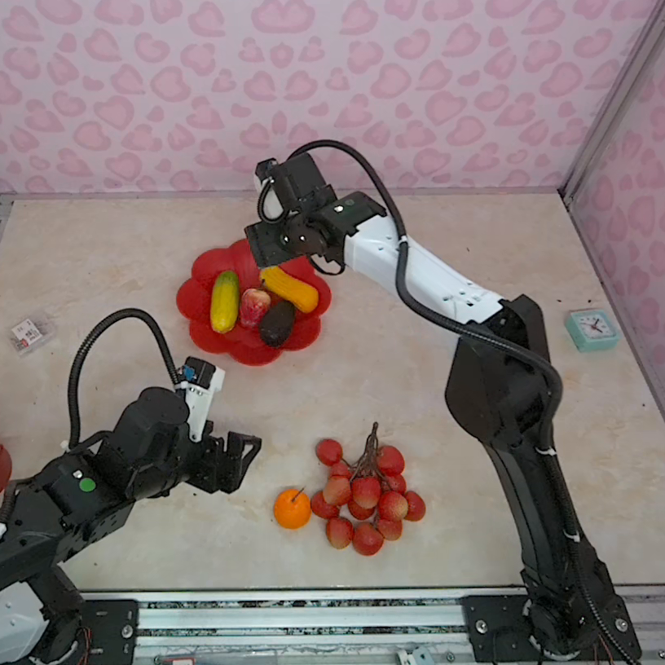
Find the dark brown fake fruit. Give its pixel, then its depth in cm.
(277, 320), 99.2 cm
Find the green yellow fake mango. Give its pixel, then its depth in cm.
(223, 297), 101.8 cm
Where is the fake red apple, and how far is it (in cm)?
(253, 302), 101.4 cm
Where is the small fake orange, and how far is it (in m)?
(292, 508), 0.810 m
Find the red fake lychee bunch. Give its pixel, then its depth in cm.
(365, 501), 79.6 cm
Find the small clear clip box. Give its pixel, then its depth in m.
(25, 336), 0.997 m
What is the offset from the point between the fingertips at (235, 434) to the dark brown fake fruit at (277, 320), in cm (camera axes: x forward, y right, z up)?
18.5, 6.5, 12.8
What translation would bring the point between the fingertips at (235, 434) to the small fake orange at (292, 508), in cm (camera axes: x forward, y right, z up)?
0.3, 7.7, -10.0
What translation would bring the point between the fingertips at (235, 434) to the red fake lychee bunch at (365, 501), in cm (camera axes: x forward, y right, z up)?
-1.1, 17.0, -8.4
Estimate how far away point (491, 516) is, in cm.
84.0
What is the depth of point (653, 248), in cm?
104.0
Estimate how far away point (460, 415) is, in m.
0.64
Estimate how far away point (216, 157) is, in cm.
120.4
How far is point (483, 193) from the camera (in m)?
1.25
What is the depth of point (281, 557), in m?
0.81
